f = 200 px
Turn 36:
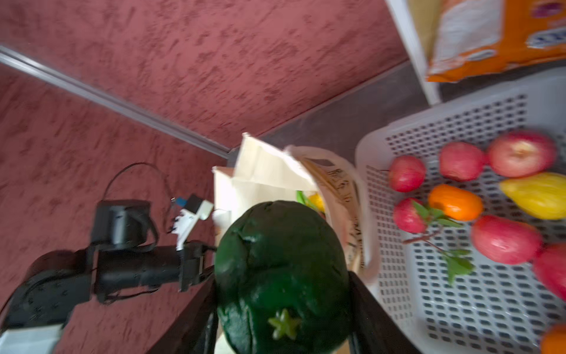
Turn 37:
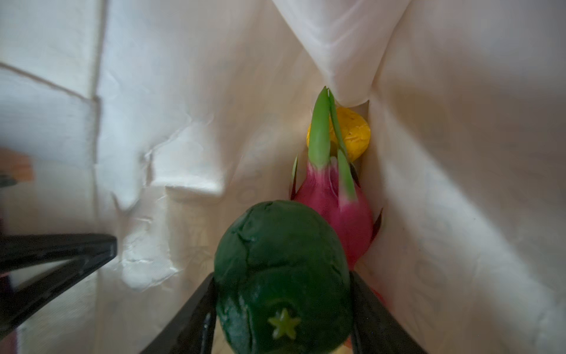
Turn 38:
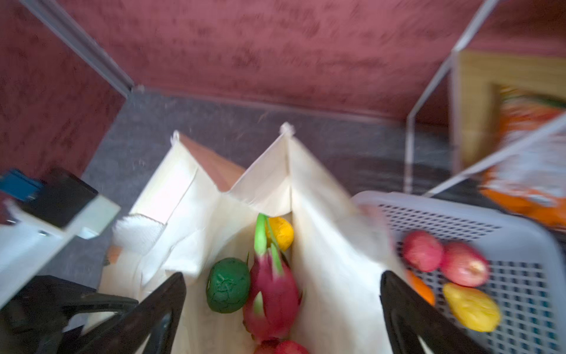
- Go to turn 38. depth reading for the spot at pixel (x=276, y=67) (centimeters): 42.9
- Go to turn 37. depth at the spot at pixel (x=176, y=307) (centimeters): 14.9
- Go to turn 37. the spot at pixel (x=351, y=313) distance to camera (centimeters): 7.5
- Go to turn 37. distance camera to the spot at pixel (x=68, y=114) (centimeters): 7.5
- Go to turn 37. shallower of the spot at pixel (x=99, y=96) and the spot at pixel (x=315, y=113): spot at pixel (x=99, y=96)
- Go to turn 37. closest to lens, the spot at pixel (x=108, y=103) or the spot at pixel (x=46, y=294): spot at pixel (x=108, y=103)
